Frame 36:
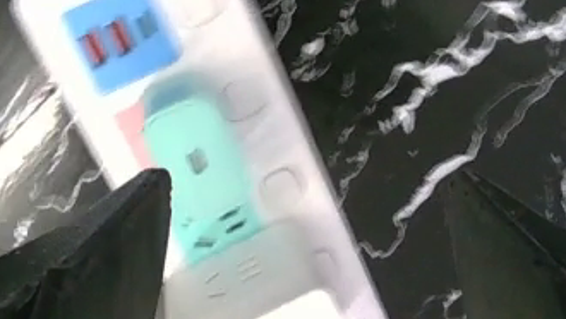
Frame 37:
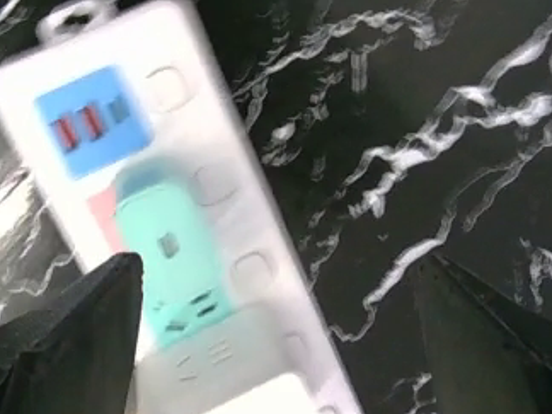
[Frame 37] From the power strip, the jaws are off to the right as seen in the photo.
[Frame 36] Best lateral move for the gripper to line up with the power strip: left.
